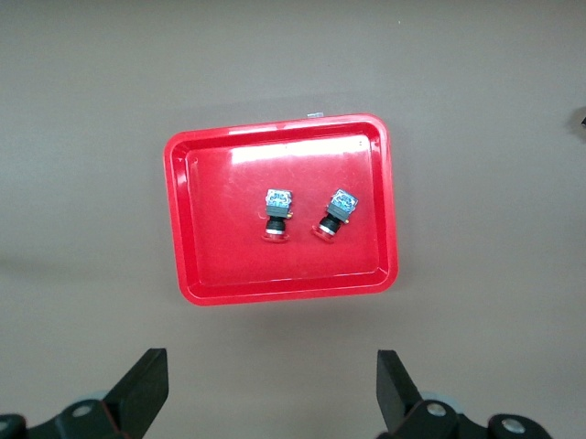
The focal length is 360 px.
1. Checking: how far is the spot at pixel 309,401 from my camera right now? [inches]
22.9 in
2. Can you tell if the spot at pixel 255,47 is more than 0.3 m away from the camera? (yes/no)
yes
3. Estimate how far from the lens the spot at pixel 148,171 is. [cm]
55.7 cm
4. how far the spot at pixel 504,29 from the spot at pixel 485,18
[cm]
3.1 cm
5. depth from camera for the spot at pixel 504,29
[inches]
20.2 in
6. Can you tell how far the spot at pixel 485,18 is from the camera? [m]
0.514 m
